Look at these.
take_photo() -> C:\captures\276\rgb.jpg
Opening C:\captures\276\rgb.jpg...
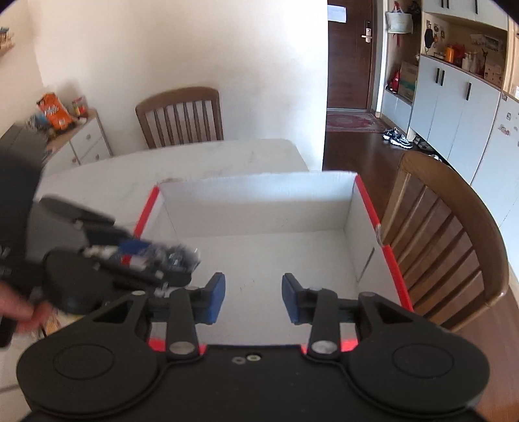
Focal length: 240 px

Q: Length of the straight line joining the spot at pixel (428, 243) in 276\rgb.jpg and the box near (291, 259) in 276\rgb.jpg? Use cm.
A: 45.3
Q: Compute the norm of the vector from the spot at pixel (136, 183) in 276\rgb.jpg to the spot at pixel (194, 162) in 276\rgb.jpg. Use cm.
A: 14.9
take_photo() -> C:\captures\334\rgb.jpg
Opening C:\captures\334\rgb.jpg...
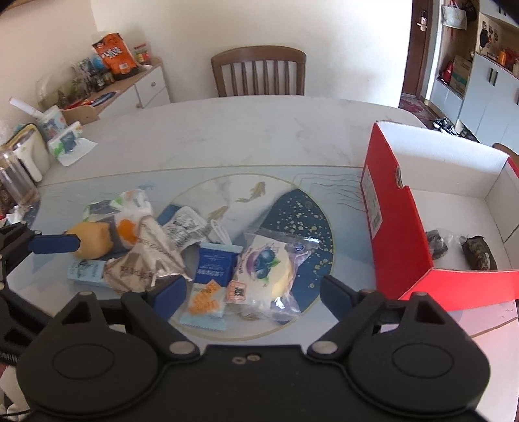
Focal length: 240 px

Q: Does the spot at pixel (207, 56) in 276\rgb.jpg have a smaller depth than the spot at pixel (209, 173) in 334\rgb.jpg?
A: no
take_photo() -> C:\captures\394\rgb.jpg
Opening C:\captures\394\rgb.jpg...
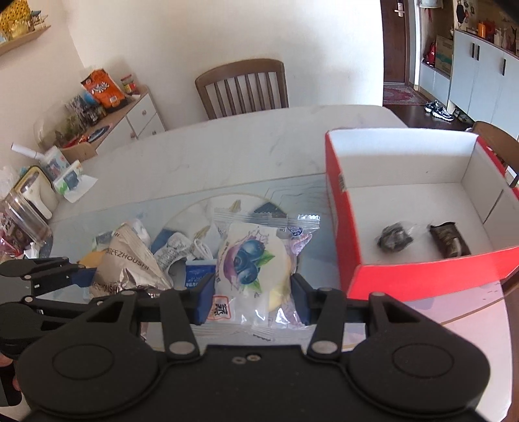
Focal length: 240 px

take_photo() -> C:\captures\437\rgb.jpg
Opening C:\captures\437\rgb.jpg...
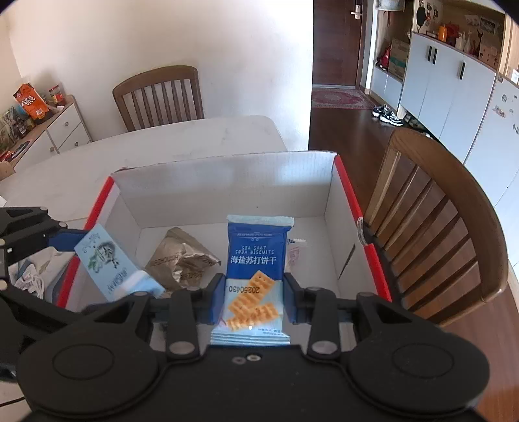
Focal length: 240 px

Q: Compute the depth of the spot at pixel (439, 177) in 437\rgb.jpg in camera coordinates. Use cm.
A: 40.5
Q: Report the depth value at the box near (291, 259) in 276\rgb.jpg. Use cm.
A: 34.2
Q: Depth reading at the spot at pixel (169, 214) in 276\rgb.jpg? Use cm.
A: 35.4
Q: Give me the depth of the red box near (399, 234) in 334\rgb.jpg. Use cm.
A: 19.7
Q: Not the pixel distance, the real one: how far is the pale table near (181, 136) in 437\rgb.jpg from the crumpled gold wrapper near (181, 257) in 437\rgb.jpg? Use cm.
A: 35.3
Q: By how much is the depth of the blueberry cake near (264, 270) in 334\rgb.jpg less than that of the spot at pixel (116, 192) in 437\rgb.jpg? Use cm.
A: 4.6
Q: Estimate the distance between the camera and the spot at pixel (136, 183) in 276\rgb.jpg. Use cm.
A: 52.5
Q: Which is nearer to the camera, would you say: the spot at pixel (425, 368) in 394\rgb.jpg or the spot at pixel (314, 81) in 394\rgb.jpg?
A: spot at pixel (425, 368) in 394\rgb.jpg
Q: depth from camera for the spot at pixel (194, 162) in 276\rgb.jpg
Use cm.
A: 55.6
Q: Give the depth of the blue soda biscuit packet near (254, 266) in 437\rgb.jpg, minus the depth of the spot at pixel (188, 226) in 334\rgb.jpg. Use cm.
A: -16.0
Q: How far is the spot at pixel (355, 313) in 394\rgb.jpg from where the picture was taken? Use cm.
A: 8.4
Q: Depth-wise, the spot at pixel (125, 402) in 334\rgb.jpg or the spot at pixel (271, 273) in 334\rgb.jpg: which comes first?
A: spot at pixel (125, 402) in 334\rgb.jpg
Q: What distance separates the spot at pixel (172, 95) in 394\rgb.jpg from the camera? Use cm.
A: 116.0
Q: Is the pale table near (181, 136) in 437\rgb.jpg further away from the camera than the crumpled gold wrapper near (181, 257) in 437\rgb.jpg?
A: yes
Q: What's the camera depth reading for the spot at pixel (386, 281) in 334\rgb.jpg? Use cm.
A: 21.6
